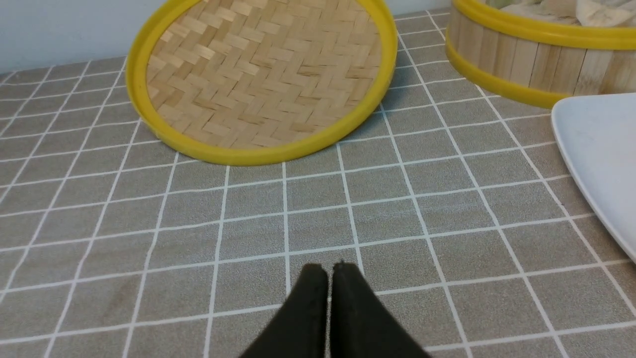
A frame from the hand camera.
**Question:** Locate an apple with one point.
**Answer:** This photo doesn't show any apple.

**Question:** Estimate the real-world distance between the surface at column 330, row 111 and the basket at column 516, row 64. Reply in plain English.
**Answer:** The surface at column 330, row 111 and the basket at column 516, row 64 are 0.166 m apart.

